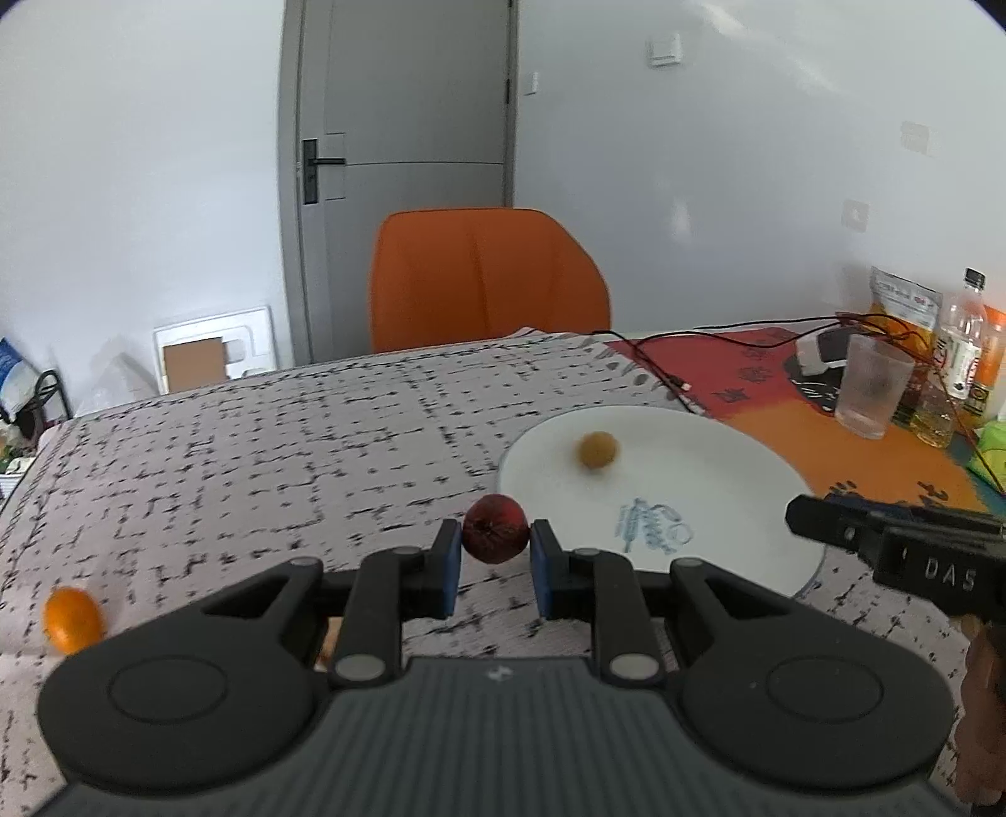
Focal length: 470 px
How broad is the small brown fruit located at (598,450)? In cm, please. around 3.2 centimeters
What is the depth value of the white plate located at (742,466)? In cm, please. around 30.6 centimeters
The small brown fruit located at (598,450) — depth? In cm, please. around 32.2 centimeters
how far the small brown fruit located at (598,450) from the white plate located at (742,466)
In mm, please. around 109 millimeters
